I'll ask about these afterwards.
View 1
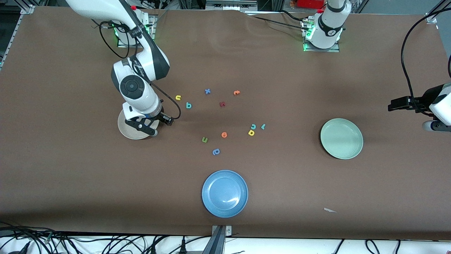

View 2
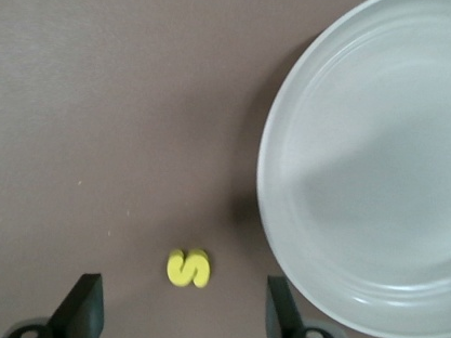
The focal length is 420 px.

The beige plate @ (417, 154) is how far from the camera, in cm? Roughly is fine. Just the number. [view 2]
24

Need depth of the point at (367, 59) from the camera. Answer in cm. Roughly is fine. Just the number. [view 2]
23

